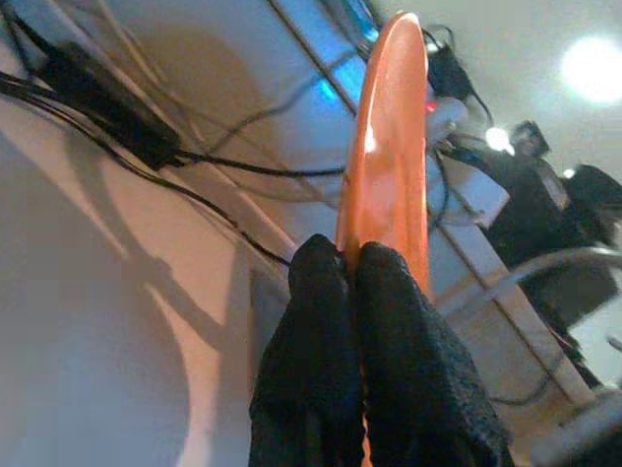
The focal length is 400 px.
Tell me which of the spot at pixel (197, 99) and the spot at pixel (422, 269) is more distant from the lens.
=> the spot at pixel (197, 99)
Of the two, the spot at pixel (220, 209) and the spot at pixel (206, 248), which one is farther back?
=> the spot at pixel (220, 209)
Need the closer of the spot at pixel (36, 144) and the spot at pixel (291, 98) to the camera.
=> the spot at pixel (36, 144)
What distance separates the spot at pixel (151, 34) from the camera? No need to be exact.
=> 39 cm
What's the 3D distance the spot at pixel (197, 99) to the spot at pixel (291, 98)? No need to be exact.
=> 10 cm
